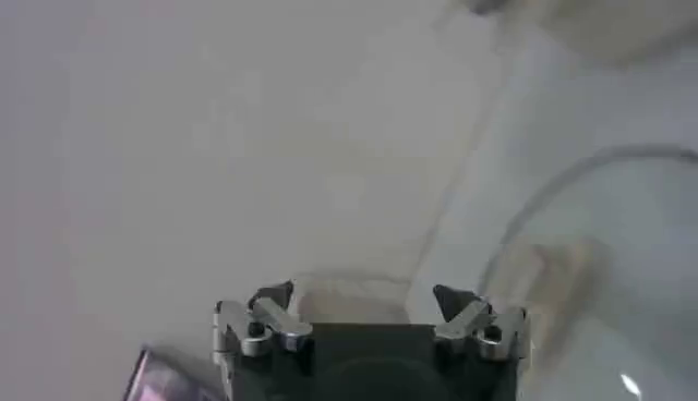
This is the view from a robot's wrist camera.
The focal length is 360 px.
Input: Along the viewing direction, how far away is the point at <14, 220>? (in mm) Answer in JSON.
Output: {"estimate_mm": 662}
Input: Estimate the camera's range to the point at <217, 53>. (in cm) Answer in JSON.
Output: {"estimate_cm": 61.2}
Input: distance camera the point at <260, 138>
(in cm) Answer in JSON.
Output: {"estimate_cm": 63.8}
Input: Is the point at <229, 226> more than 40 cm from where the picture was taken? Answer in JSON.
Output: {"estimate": true}
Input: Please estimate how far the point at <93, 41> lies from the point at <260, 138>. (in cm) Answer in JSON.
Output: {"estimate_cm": 32.1}
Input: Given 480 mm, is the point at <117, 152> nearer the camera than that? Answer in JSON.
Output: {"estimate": false}
